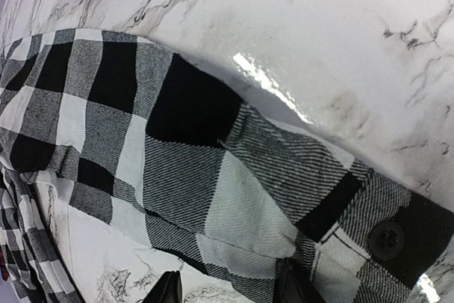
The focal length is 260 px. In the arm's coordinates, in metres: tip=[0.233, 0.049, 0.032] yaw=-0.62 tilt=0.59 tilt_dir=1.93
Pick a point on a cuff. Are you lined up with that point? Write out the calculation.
Cuff: at (396, 225)
Where the gripper would land: (237, 267)
Error right in the picture: about 0.060 m
Error up in the picture: about 0.029 m
Picture right, in the arm's axes = (cos(yaw), sin(yaw)) = (cos(-0.62), sin(-0.62)) = (0.814, -0.581)
Picture up, in the arm's axes = (-sin(yaw), cos(yaw)) = (0.581, 0.814)
Move = error right * picture right + error up * picture up = 0.060 * (0.814, -0.581) + 0.029 * (0.581, 0.814) = (0.066, -0.011) m
Goal = tip + move = (0.233, 0.049) + (0.066, -0.011) = (0.299, 0.038) m
Length of the move = sqrt(0.066^2 + (-0.011)^2) = 0.067 m
Lined up (within 0.02 m)? 0.067 >= 0.02, so no
